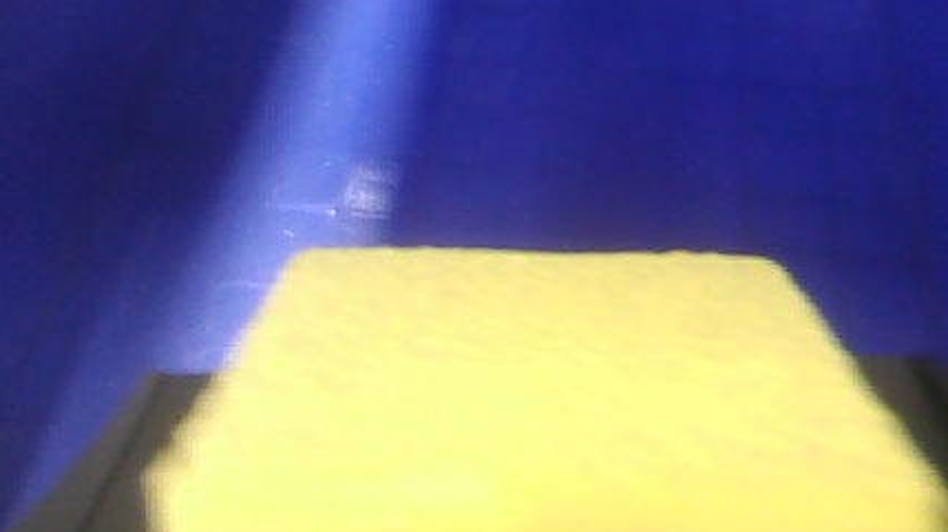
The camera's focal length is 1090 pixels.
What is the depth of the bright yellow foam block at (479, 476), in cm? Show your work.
True span ≈ 5.0 cm
Edges: (151, 476), (933, 476)
Span in the image = 933 − 151 = 782 px
Depth = focal length × true span / span in the image = 1090 × 5.0 / 782 = 7.0 cm
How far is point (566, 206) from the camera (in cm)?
41.9
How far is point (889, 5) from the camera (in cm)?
47.2
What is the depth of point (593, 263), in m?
0.100
